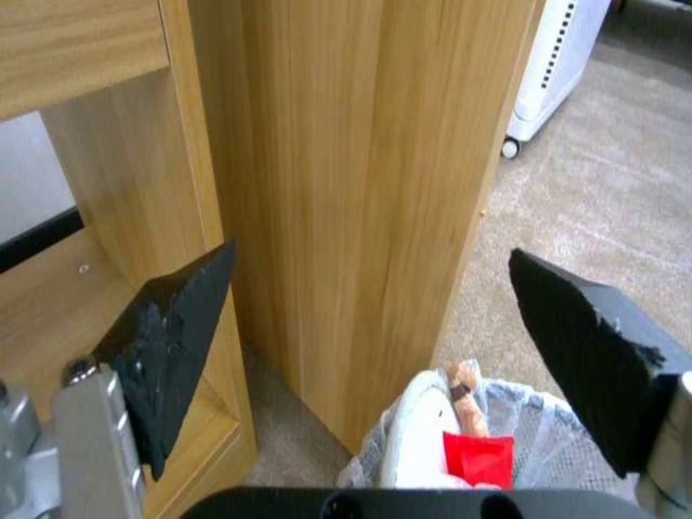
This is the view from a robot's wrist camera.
Quick sanity check: the spot at pixel (307, 191) more than 0.2 m out from the camera? (Y/N) Y.
Of the spot at pixel (555, 220) and the spot at pixel (355, 282), is the latter farther from the camera? (Y/N) N.
When you look at this photo, can you tell me which of the two, the spot at pixel (207, 29) or the spot at pixel (683, 197), is positioned farther away from the camera that took it? The spot at pixel (683, 197).
The spot at pixel (683, 197) and the spot at pixel (355, 282): distance? No need to be exact. 1.14 m.
The spot at pixel (359, 281) is how far from the camera? No need to be exact. 0.33 m.
distance the spot at pixel (79, 128) and the spot at pixel (359, 281)
No need to be exact. 0.33 m.
Measure the spot at pixel (307, 191) to the spot at pixel (555, 220), straight line. No need to be exact. 0.80 m.
Looking at this photo, what's the depth of the spot at pixel (79, 128)? No need to be exact. 0.38 m.
